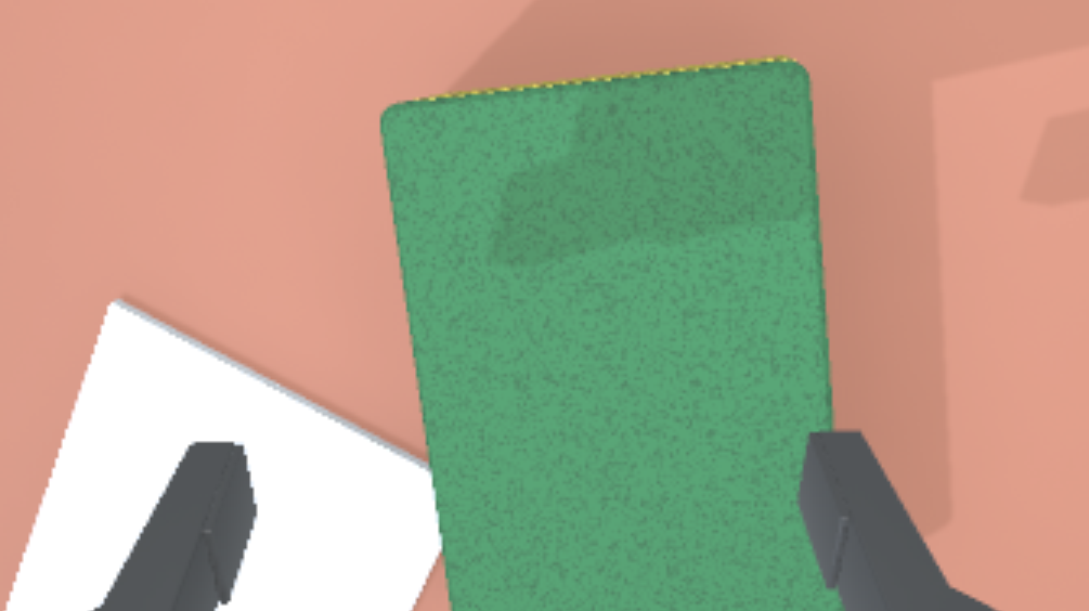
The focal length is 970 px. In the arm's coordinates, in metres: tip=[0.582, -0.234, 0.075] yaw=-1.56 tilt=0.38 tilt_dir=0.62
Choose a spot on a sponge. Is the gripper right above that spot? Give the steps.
Sponge: at (622, 375)
Where the gripper would land: (575, 378)
Gap right in the image ≈ 0.008 m
Gap up in the image ≈ 0.001 m
Image right, in the arm's axes = (cos(yaw), sin(yaw)) = (cos(-1.56), sin(-1.56)) = (0.011, -1.000)
Image up, in the arm's axes = (-sin(yaw), cos(yaw)) = (1.000, 0.011)
Move = gap right × image right + gap up × image up = 0.008 × (0.011, -1.000) + 0.001 × (1.000, 0.011) = (0.001, -0.008) m
New position = tip + move = (0.582, -0.234) + (0.001, -0.008) = (0.583, -0.242) m
Distance to move = √(0.001² + (-0.008)²) = 0.008 m
Lined up (within 0.02 m)? 0.008 < 0.02, so yes
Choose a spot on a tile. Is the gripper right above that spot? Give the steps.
Tile: at (303, 557)
Where the gripper would land: (575, 378)
Gap right in the image ≈ -0.066 m
Gap up in the image ≈ -0.055 m
Image right, in the arm's axes = (cos(yaw), sin(yaw)) = (cos(-1.56), sin(-1.56)) = (0.011, -1.000)
Image up, in the arm's axes = (-sin(yaw), cos(yaw)) = (1.000, 0.011)
Move = gap right × image right + gap up × image up = -0.066 × (0.011, -1.000) + (-0.055) × (1.000, 0.011) = (-0.056, 0.065) m
New position = tip + move = (0.582, -0.234) + (-0.056, 0.065) = (0.526, -0.169) m
Distance to move = √((-0.056)² + 0.065²) = 0.086 m
Lined up (within 0.02 m)? 0.086 ≥ 0.02, so no
